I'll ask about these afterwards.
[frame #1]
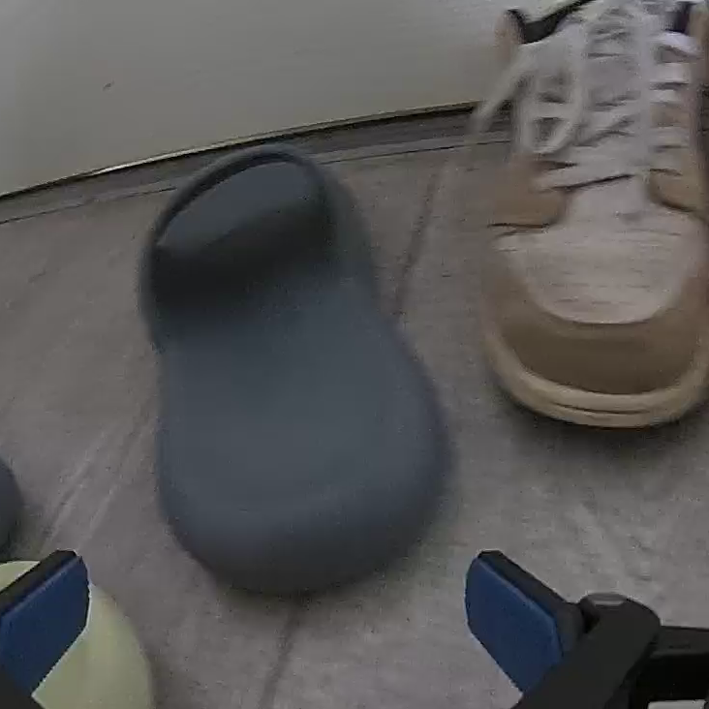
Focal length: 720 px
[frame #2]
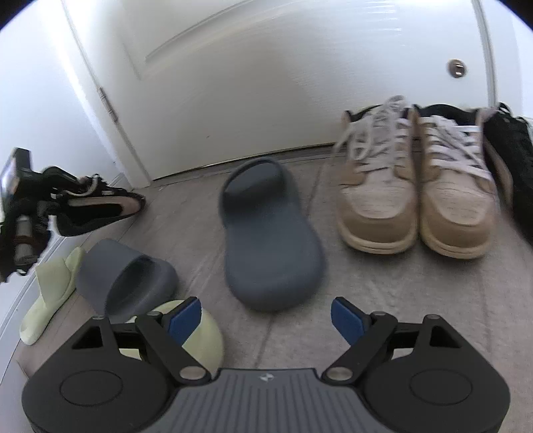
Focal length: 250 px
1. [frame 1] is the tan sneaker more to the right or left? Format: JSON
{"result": "right"}
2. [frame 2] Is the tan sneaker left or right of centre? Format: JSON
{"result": "right"}
